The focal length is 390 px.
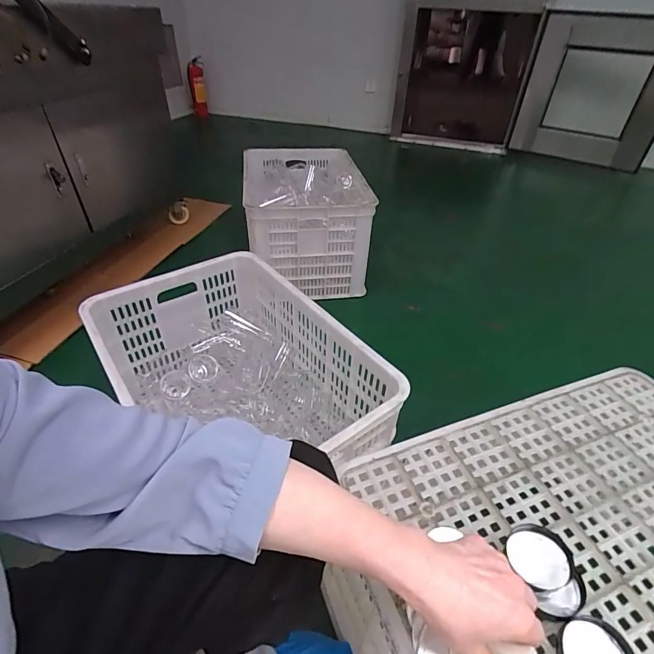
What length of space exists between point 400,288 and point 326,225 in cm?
45.9

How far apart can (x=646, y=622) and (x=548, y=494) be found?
0.14 metres

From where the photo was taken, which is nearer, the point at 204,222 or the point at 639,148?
the point at 204,222

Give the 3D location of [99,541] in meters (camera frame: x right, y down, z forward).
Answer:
(-0.179, 0.168, 0.306)

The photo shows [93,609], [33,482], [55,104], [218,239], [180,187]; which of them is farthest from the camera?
[218,239]

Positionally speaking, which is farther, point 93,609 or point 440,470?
point 440,470

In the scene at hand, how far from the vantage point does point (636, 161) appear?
215.0 cm

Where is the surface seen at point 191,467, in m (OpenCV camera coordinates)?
(-0.113, 0.117, 0.326)

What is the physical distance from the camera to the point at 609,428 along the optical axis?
0.58 m

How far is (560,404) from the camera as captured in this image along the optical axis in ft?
2.03

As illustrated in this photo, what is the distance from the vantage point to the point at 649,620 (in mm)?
404

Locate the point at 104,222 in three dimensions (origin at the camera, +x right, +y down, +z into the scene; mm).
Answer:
(-703, -330, 1232)

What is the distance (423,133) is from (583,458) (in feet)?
7.87

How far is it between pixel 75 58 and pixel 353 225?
0.81 meters

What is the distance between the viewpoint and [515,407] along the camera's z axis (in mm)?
603

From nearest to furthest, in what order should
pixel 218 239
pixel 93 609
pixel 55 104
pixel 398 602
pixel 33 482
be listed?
pixel 33 482
pixel 93 609
pixel 398 602
pixel 55 104
pixel 218 239

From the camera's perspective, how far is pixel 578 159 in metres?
2.22

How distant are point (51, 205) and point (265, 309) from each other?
2.240ft

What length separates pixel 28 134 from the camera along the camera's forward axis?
98.1 cm

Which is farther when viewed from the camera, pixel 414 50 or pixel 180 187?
pixel 414 50

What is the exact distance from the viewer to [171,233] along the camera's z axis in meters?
1.58

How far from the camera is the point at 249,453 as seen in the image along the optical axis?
35.4 centimetres

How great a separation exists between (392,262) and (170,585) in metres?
1.33
